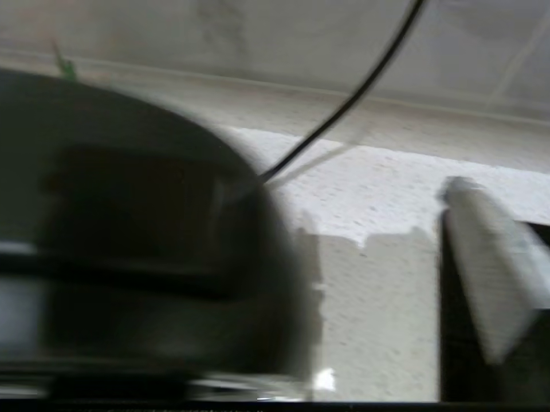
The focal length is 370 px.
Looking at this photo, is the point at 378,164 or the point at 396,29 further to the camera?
the point at 378,164

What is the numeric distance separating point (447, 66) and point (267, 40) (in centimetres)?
13.6

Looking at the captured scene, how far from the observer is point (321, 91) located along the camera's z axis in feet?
1.013

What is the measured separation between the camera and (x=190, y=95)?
356mm

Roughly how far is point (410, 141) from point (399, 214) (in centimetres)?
6.8

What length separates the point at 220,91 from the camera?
0.348 meters

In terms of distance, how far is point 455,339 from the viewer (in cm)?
24.8

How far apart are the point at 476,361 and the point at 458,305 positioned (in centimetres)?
3.8

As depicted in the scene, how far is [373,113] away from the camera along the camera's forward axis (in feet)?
1.027

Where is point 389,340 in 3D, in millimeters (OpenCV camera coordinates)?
(81, 95, 257)

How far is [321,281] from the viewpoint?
0.278 meters

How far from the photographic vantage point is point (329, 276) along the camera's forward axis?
28.0 centimetres

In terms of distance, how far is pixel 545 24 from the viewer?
0.747 ft

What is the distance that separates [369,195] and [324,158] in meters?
0.052

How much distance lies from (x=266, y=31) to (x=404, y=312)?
23.3cm

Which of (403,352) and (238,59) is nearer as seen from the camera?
(403,352)

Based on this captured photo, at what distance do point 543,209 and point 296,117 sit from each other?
22.2cm

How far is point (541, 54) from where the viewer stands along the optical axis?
24.5 cm

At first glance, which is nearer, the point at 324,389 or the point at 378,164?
the point at 324,389

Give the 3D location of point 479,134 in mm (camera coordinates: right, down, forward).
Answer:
(174, -61, 307)

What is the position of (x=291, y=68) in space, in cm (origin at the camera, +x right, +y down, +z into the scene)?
(1.4, -11.0, 30.0)
